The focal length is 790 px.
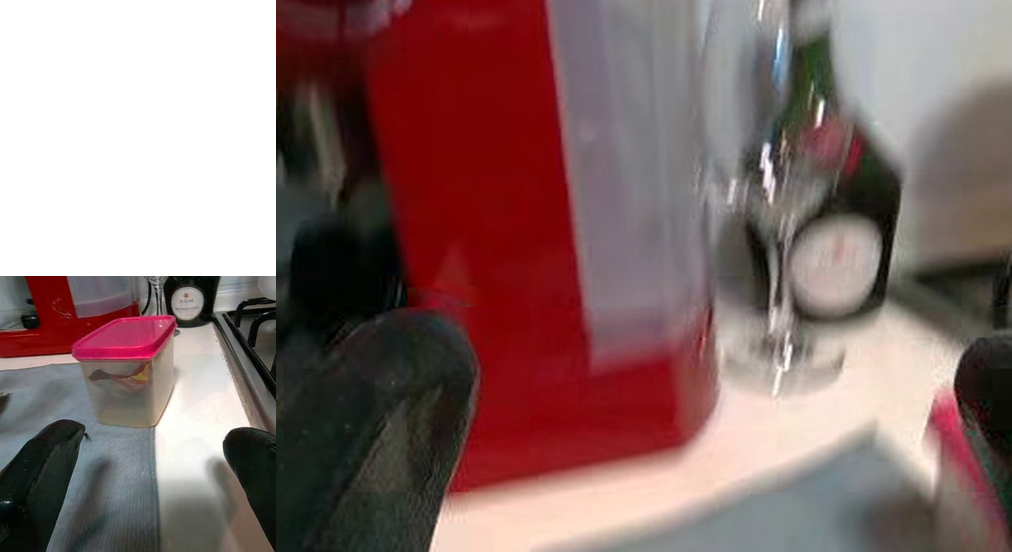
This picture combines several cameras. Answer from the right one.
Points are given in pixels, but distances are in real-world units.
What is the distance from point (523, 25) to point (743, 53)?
23.8 centimetres

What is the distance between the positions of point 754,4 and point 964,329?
0.248 meters

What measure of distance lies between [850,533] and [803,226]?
0.207 meters

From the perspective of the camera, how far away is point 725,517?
12.15 inches

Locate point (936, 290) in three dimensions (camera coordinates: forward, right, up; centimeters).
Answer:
(50.4, 18.9, -0.9)

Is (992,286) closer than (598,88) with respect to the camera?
No

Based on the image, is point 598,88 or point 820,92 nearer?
point 598,88

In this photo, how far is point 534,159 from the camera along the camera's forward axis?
307 mm

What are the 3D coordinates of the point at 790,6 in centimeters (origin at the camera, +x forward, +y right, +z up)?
(45.5, 8.6, 15.7)

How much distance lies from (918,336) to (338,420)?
44.2cm

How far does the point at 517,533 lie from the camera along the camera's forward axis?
0.314 metres

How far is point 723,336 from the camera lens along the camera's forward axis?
0.474 metres

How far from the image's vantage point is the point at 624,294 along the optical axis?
1.094 feet

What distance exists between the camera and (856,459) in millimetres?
334

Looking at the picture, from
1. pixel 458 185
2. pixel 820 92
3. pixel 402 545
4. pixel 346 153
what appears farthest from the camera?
pixel 820 92

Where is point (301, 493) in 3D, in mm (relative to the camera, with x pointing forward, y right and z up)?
(61, -27, -17)

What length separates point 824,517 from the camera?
29.8 centimetres

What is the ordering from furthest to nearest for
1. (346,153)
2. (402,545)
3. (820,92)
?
1. (820,92)
2. (346,153)
3. (402,545)

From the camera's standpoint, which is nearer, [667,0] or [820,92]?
[667,0]

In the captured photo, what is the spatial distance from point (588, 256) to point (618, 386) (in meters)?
0.061

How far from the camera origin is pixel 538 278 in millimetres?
322

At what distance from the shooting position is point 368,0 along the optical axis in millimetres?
276

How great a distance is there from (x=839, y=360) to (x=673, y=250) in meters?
0.149
